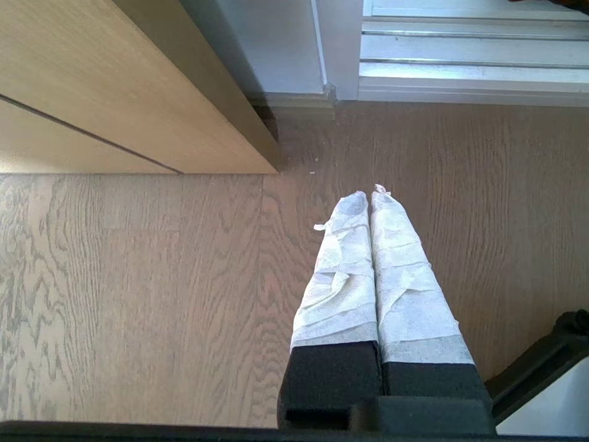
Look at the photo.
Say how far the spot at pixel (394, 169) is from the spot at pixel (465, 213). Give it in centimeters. 13.1 cm
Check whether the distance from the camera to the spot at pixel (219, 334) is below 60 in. Yep
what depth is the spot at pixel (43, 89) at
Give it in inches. 12.0 in
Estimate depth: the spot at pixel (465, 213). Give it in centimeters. 60.8 cm
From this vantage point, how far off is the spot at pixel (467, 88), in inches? 22.7 in
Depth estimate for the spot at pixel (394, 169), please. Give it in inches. 24.6 in
